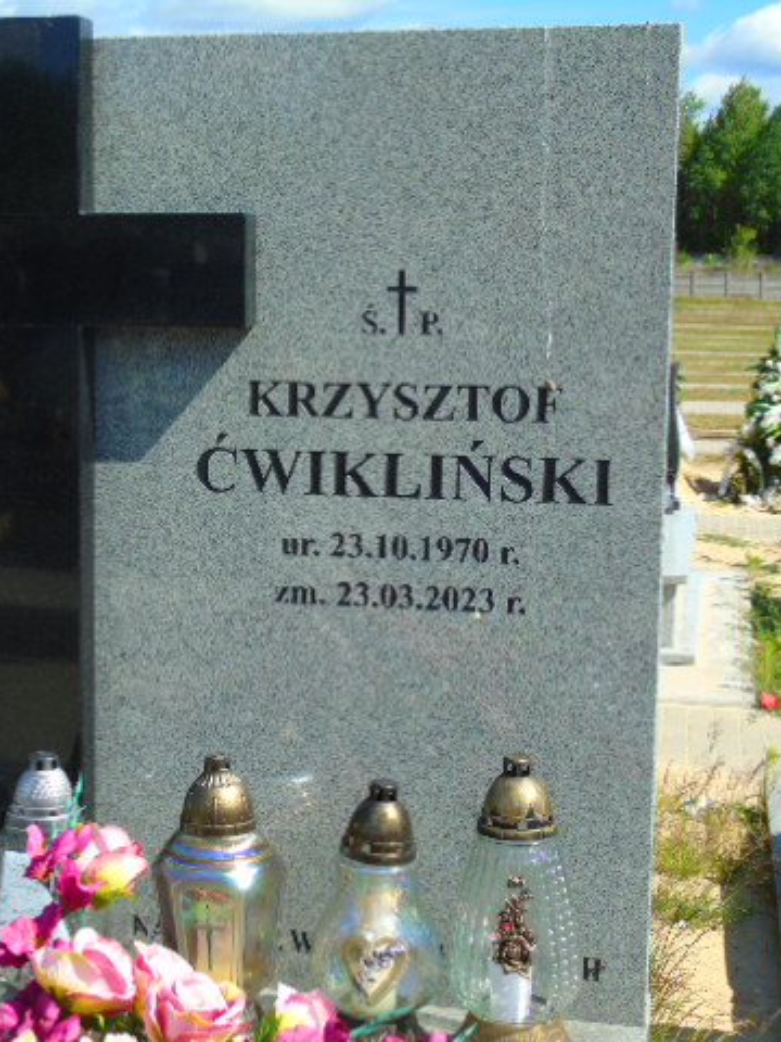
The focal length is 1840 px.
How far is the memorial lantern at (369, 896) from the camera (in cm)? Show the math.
Edge pixels: (375, 780), (375, 1041)
Real size ≈ 28.2 cm
Size in the image = 1041 - 780 = 261 px
Depth = focal length × real size / size in the image = 1840 × 28.2 / 261 = 198.8 cm
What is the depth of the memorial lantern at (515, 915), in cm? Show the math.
Edge pixels: (517, 755), (515, 1041)
Real size ≈ 30.5 cm
Size in the image = √((517 - 515)² + (1041 - 755)²) = 286 px
Depth = focal length × real size / size in the image = 1840 × 30.5 / 286 = 196.2 cm
